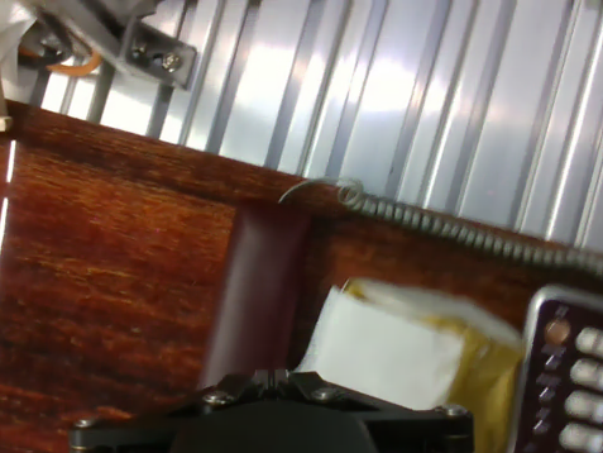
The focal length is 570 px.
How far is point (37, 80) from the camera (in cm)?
37.2
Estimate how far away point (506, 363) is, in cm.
28.4
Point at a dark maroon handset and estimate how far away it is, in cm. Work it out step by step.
Location: (259, 289)
Edges: (218, 291), (295, 307)
Span in pixels = √((295 − 218)² + (307 − 291)²) = 79 px
True span ≈ 4.6 cm
Distance = focal length × true span ÷ span in pixels = 570 × 4.6 ÷ 79 = 33.2 cm
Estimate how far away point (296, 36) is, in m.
0.370
